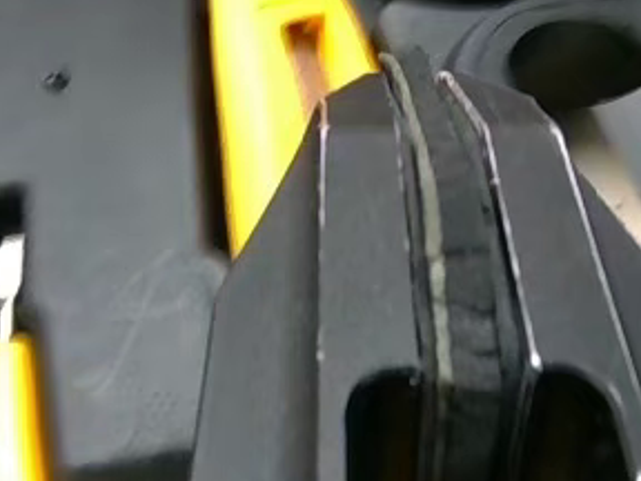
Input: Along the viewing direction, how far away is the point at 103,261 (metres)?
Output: 0.111 m
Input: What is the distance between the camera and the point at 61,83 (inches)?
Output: 5.1 in
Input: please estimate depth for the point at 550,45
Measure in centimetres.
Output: 13.0 cm
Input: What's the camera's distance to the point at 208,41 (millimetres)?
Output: 133 mm
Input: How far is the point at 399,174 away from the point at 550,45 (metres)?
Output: 0.071 m
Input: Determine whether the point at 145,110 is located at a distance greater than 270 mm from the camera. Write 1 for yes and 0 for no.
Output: 0
